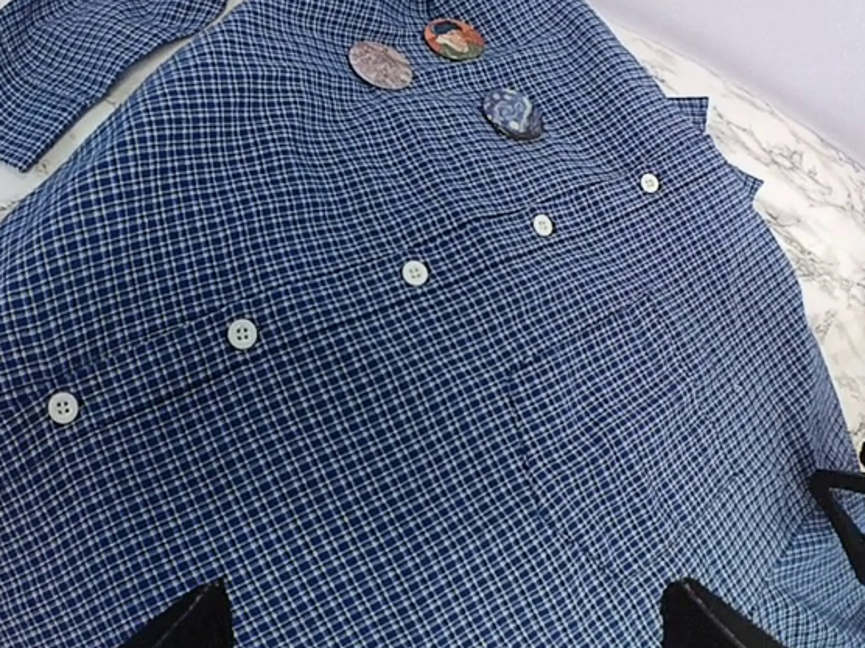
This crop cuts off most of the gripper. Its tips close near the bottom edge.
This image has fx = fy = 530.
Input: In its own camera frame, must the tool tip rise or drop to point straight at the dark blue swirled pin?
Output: up
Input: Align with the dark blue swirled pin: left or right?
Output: right
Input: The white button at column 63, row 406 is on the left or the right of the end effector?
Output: left
